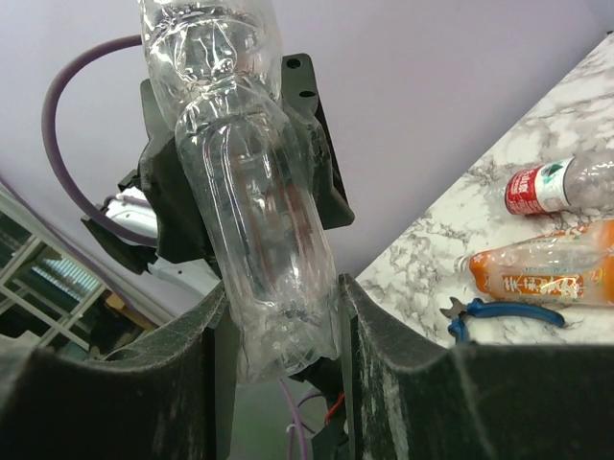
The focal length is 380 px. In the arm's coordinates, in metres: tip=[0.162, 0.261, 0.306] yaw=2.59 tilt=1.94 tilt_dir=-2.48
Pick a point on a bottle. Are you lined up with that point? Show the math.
Bottle: at (214, 50)
Going straight down, the gripper lands at: (295, 282)
Gap right in the image ≈ 0.036 m, after correcting for the viewing angle (in raw pixels, the point is left of the landing spot)
Gap up in the image ≈ 0.023 m
Image right, in the arm's axes = (cos(yaw), sin(yaw)) = (cos(2.59), sin(2.59)) = (-0.852, 0.524)
Image up, in the arm's axes = (-sin(yaw), cos(yaw)) = (-0.524, -0.852)
Move = gap right * image right + gap up * image up = 0.036 * (-0.852, 0.524) + 0.023 * (-0.524, -0.852) = (-0.043, -0.001) m
Target = tip + move = (0.162, 0.261) + (-0.043, -0.001) = (0.119, 0.260) m
Length of the move = sqrt((-0.043)^2 + (-0.001)^2) = 0.043 m
Lined up (within 0.02 m)? 0.043 >= 0.02, so no
